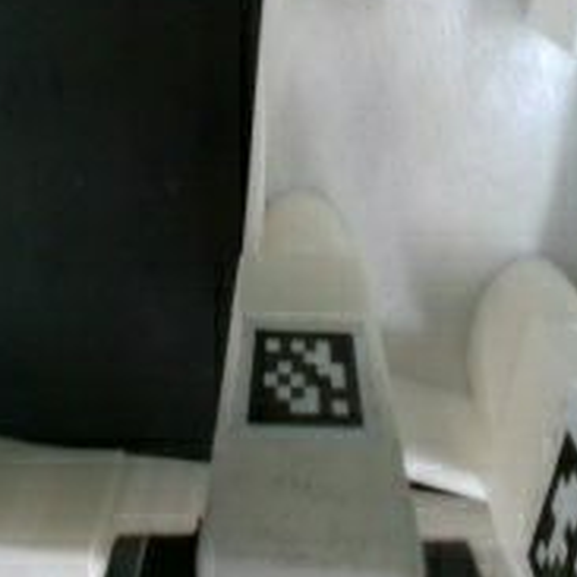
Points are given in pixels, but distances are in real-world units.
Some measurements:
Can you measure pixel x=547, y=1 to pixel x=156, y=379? 13.0 cm
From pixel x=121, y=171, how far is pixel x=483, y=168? 10.7 cm
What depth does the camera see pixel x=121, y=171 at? 14.9 cm
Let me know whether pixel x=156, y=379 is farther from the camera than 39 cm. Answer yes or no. no
